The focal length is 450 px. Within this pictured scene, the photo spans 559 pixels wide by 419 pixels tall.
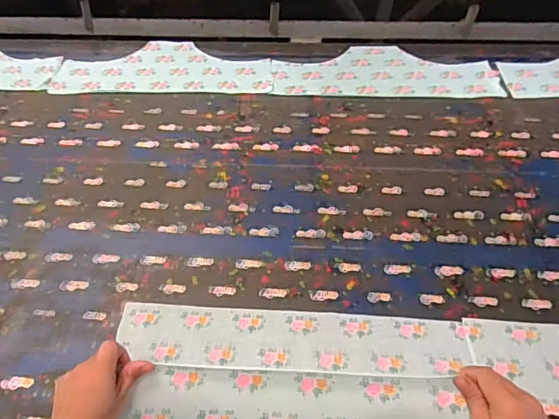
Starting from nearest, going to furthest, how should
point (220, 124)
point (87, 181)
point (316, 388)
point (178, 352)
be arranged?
1. point (316, 388)
2. point (178, 352)
3. point (87, 181)
4. point (220, 124)

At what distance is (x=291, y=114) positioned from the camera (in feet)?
3.10

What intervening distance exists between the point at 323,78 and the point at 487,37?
44.4cm

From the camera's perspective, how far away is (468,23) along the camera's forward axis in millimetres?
1130

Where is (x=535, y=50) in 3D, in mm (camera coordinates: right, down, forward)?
(582, -364, 1136)

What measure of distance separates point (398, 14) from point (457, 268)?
128.1cm

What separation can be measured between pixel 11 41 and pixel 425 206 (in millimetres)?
1052

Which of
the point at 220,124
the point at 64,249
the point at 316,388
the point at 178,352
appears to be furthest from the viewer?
the point at 220,124

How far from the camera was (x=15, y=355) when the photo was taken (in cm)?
57.9

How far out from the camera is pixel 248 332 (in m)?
0.63

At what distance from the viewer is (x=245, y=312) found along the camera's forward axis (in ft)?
2.13

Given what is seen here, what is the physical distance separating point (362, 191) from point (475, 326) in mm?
284

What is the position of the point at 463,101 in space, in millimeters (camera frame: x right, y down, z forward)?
(369, -218, 981)

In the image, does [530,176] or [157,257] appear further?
[530,176]

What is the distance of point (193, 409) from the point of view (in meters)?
0.52

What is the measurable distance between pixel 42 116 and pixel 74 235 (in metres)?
0.34

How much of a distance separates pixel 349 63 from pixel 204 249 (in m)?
0.59

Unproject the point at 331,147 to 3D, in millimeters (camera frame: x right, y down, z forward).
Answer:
(95, -115, 884)

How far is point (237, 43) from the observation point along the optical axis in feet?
3.68

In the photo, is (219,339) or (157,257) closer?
(219,339)

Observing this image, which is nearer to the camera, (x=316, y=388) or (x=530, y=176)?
(x=316, y=388)

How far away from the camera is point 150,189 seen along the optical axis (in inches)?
31.11

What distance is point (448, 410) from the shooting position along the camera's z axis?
52.1 centimetres
